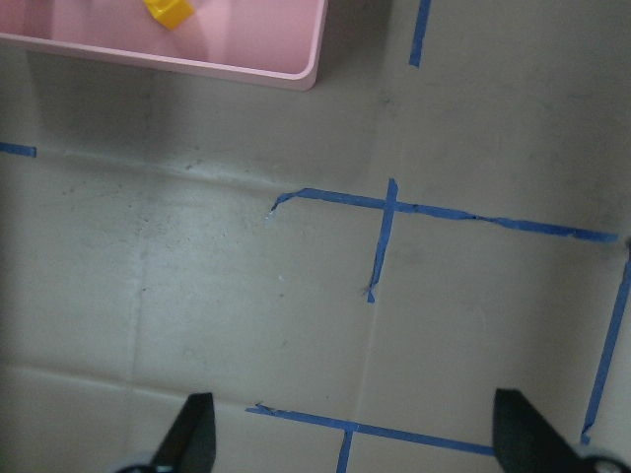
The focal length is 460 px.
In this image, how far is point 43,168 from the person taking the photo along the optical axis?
18.92 inches

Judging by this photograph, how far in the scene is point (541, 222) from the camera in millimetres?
444

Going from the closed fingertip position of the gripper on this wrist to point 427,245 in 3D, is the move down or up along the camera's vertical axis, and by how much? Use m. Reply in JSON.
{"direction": "up", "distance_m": 0.048}

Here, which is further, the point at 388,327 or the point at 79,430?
the point at 79,430

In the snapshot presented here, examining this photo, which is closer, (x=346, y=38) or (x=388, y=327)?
(x=346, y=38)

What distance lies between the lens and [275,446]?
19.66 inches

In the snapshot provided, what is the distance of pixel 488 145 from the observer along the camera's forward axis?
439 millimetres

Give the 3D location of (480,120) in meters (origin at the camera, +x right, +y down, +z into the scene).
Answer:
(0.155, -0.110, 0.437)

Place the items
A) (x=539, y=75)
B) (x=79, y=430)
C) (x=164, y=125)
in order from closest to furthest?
(x=539, y=75)
(x=164, y=125)
(x=79, y=430)

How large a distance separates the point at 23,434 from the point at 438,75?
23.60 inches

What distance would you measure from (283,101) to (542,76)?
0.804ft

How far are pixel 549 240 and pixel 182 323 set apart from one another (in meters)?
0.38

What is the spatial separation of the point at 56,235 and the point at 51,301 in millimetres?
74

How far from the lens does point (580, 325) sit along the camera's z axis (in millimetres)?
454

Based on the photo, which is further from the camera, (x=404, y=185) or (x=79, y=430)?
(x=79, y=430)

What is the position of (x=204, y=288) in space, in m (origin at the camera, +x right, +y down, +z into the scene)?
(-0.119, 0.054, 0.483)

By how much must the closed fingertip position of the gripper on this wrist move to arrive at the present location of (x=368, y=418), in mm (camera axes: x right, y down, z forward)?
(42, 135, 326)

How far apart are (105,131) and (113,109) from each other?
0.02 meters

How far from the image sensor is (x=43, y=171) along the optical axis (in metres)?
0.48

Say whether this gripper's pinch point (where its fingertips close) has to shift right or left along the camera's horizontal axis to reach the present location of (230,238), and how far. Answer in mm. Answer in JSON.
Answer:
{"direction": "left", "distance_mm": 102}

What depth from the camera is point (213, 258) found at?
0.48 meters

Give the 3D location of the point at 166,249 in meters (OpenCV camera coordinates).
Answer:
(-0.159, 0.014, 0.481)

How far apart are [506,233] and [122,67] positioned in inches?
16.34

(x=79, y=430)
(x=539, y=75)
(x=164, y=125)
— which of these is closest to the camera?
(x=539, y=75)

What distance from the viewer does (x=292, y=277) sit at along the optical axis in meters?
0.47

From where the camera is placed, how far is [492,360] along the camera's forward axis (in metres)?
0.47

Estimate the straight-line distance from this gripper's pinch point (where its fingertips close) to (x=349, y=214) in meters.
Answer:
0.31
